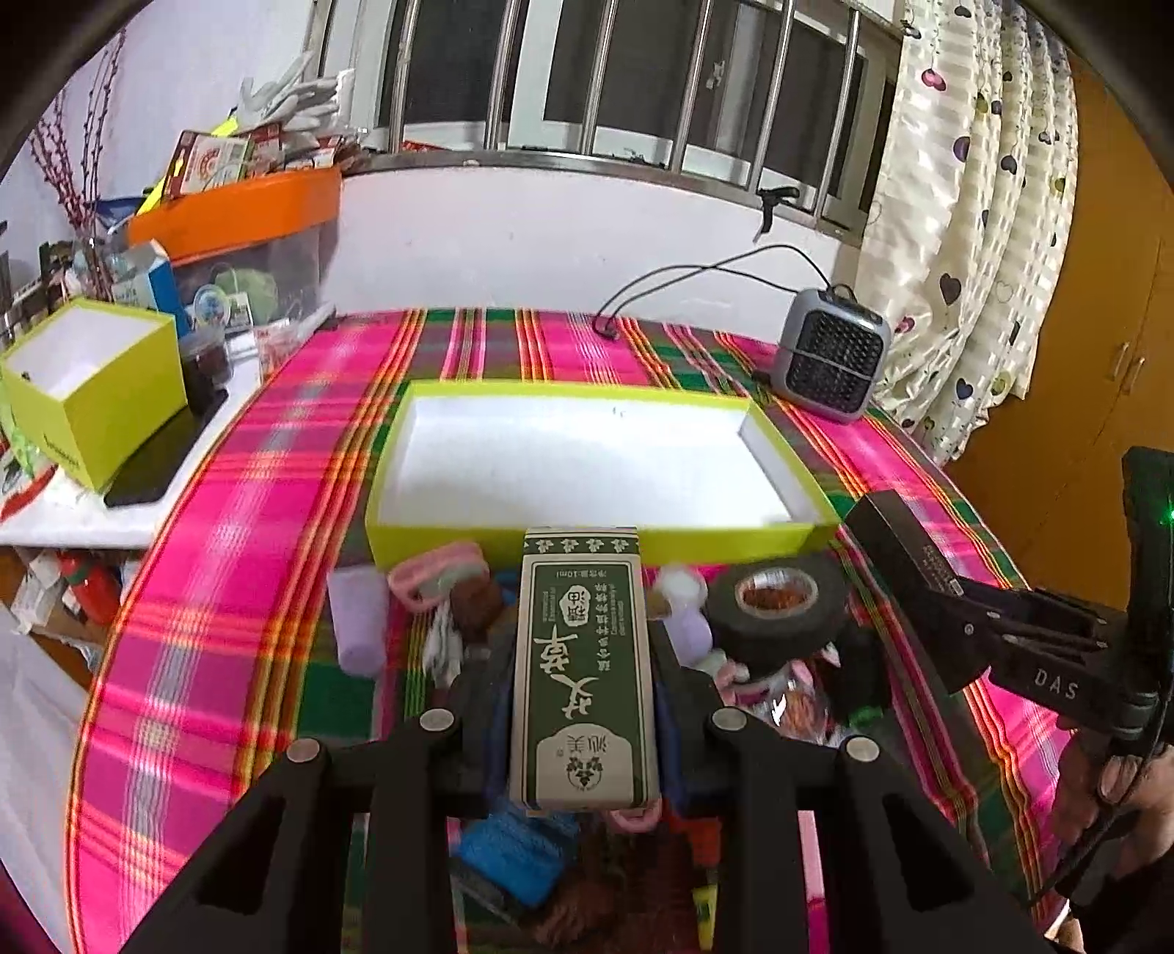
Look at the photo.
Pushed sideways the short way to the frame's border, which border does the black tape roll hit, right or left?
1: right 2: left
Answer: 1
Suppose the lens faces north horizontally: is the black tape roll more to the west or east of the image centre?
1: east 2: west
Answer: 1
